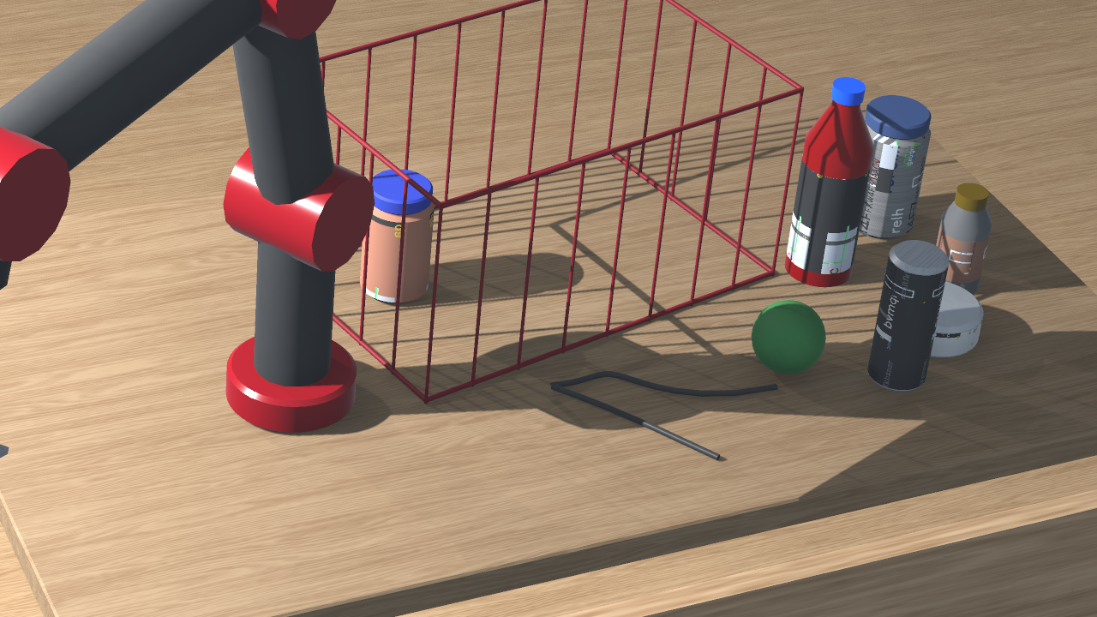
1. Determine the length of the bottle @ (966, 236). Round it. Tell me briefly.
Around 0.1 m, longest side.
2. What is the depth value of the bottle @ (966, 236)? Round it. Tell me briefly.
Its depth is about 2.6 m.
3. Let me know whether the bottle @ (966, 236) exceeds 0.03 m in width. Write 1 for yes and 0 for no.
1
